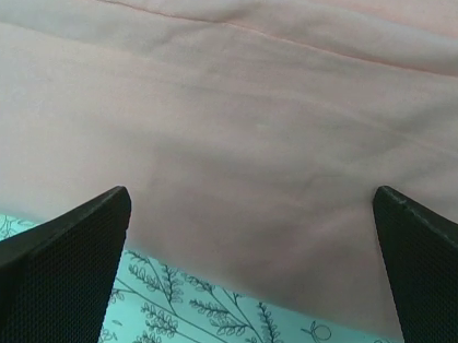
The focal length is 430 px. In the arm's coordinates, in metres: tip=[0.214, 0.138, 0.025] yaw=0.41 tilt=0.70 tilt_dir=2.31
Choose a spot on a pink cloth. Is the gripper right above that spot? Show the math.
Pink cloth: pixel (250, 109)
Where the gripper would land: (259, 186)
Offset right in the picture ≈ -0.003 m
Offset up in the picture ≈ 0.029 m
Picture right, in the arm's axes = (cos(yaw), sin(yaw)) = (cos(0.41), sin(0.41)) = (0.917, 0.399)
Picture up, in the arm's axes = (-sin(yaw), cos(yaw)) = (-0.399, 0.917)
Move = offset right * picture right + offset up * picture up = -0.003 * (0.917, 0.399) + 0.029 * (-0.399, 0.917) = (-0.014, 0.025) m
Target = tip + move = (0.214, 0.138) + (-0.014, 0.025) = (0.200, 0.163) m
Length of the move = sqrt((-0.014)^2 + 0.025^2) = 0.029 m
Lined up (within 0.02 m)? 0.029 >= 0.02, so no
